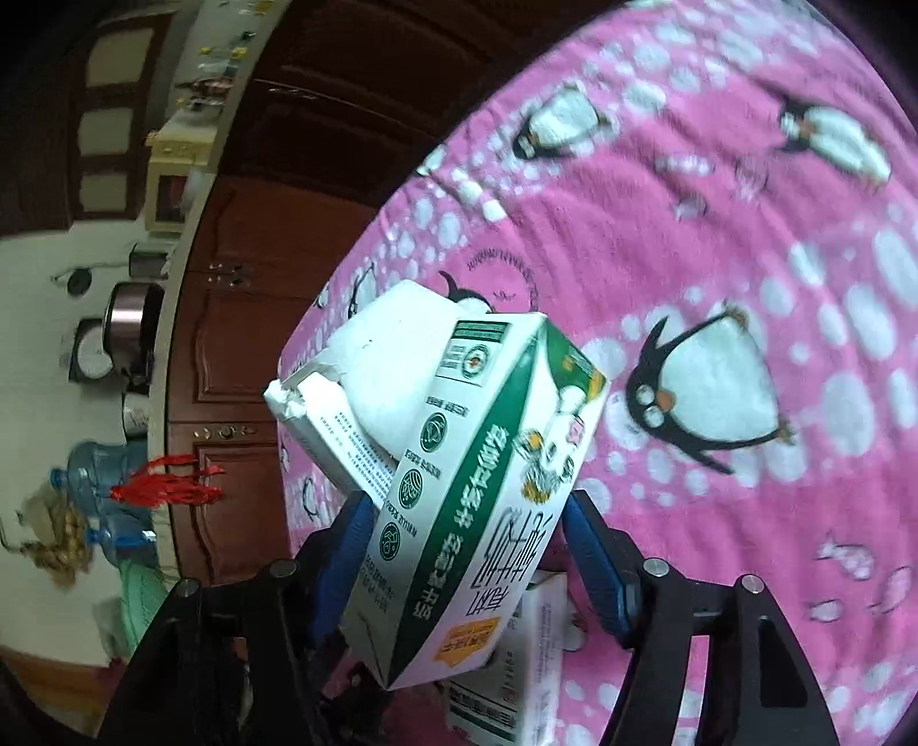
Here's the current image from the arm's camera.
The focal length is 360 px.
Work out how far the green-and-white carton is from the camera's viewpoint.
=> Around 86 mm
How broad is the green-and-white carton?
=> Around 48 mm
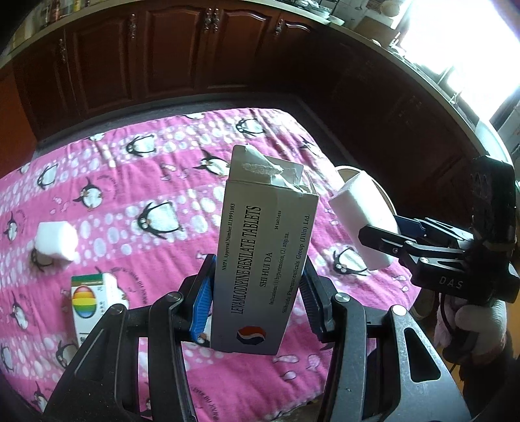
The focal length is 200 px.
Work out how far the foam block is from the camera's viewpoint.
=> Around 162 mm
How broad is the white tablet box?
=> Around 45 mm
